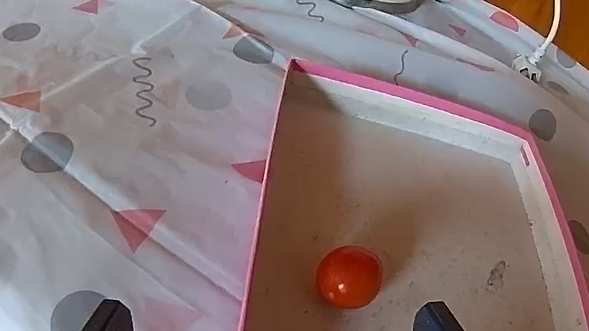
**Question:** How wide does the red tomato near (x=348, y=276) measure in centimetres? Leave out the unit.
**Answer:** 3

